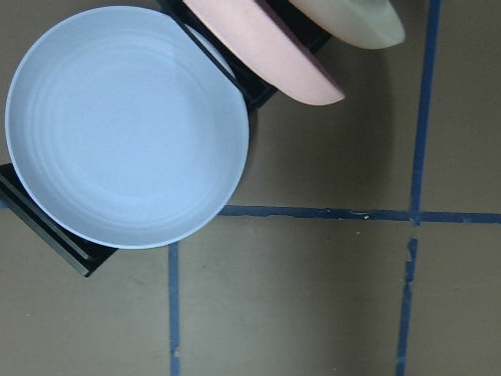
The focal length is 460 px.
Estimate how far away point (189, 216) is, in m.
0.417
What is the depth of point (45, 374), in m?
0.495
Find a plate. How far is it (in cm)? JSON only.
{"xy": [128, 126], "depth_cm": 42.5}
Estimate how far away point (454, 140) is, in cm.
44.0
